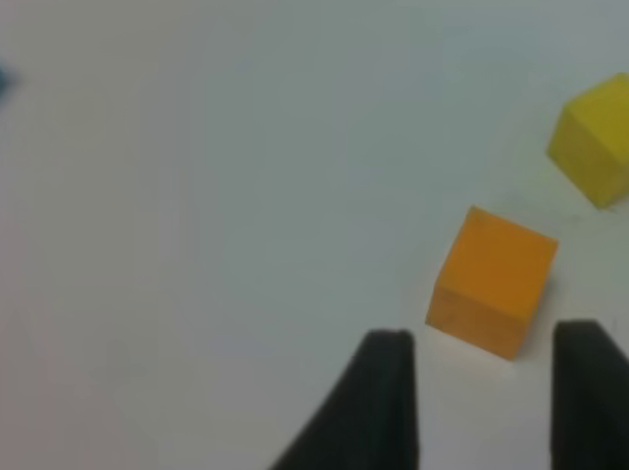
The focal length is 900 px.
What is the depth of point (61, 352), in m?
0.357
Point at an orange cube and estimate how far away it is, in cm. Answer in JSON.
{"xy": [493, 277], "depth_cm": 36.1}
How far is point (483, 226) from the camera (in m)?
0.373
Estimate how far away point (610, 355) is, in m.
0.105
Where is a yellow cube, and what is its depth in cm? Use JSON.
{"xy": [610, 138], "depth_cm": 41.0}
